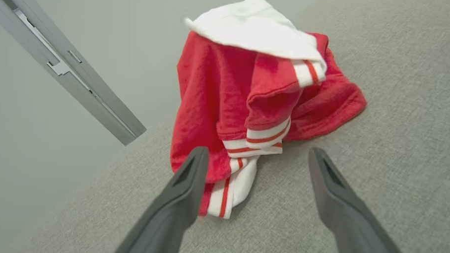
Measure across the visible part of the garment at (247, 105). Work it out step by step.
True size ≈ 11.7 cm
Edge pixels: (189, 33), (282, 149)
Apparent size = √((282 − 189)² + (149 − 33)²) = 149 px
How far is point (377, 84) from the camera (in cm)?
23.5
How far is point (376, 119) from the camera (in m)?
0.20
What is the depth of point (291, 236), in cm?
16.4
